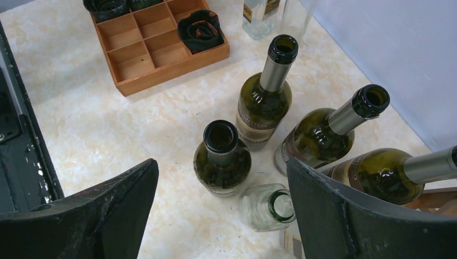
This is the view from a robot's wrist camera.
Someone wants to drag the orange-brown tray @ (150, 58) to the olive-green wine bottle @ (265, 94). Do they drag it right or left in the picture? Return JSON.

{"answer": "right"}

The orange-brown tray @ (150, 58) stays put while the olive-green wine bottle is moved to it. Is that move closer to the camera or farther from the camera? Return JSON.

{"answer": "farther"}

